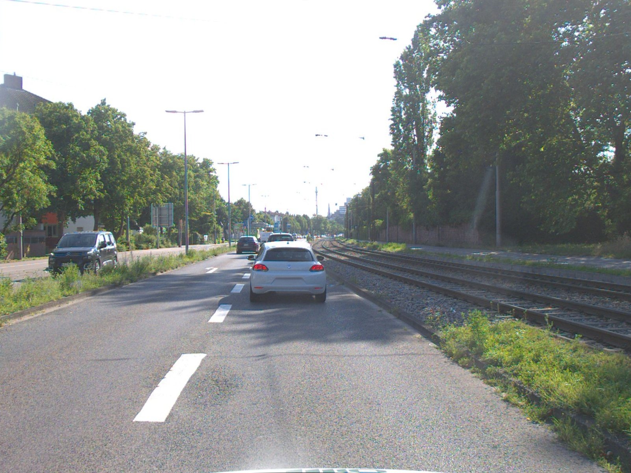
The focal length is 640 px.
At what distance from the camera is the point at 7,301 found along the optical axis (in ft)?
40.5

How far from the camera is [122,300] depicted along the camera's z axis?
619 inches

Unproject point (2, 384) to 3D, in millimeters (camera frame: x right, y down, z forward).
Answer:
(-3249, 1467, 6565)

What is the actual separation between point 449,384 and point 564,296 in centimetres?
922

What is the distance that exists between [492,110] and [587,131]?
608cm

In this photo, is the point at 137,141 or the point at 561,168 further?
the point at 137,141

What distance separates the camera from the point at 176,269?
29.6 meters

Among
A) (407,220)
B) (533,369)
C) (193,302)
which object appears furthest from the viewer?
(407,220)

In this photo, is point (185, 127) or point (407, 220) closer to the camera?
point (185, 127)

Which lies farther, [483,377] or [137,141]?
[137,141]

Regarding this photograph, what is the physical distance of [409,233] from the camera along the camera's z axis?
7813 cm

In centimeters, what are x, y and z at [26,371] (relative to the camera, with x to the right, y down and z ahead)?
(-330, 147, 721)

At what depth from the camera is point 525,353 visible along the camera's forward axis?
705 cm

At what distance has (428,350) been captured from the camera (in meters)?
8.61

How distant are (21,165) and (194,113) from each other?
11.5 meters

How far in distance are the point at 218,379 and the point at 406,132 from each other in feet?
222

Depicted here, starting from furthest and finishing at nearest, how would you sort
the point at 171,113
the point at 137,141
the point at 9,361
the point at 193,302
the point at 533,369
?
the point at 137,141
the point at 171,113
the point at 193,302
the point at 9,361
the point at 533,369

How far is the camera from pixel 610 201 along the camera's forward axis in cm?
3248

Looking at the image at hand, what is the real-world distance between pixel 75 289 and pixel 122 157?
4752cm

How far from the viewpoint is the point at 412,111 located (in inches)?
2834

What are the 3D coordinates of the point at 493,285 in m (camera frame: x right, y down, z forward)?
(4.94, 1.30, 17.84)

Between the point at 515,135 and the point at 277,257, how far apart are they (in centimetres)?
2395

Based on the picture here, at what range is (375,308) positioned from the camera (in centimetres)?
1369
